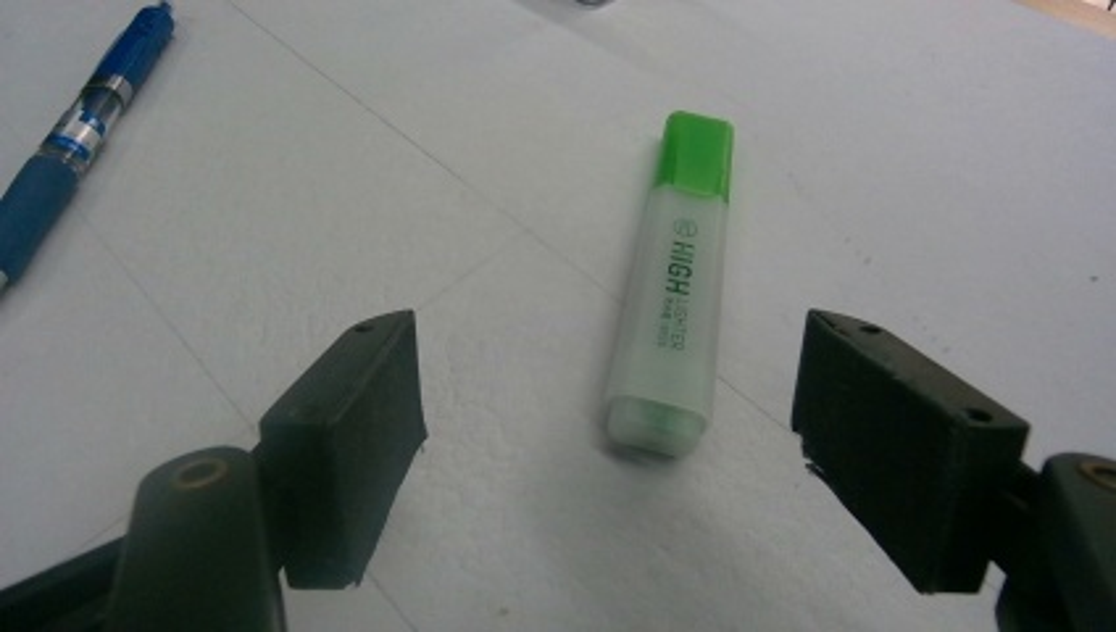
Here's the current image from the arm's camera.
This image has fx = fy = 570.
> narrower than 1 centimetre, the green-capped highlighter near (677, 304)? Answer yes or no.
No
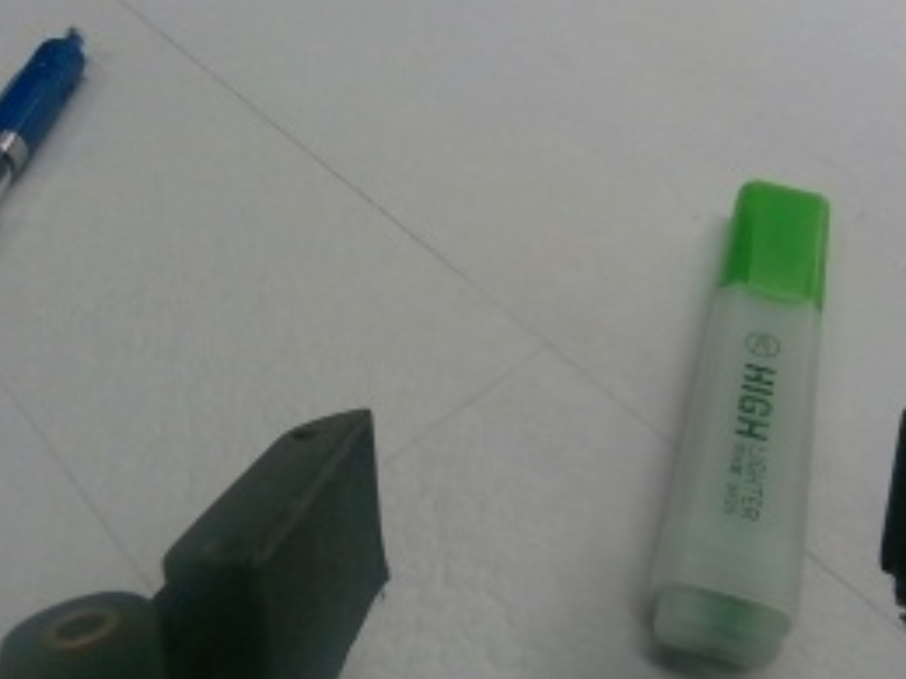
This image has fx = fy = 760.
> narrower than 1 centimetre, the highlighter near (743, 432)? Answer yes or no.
No
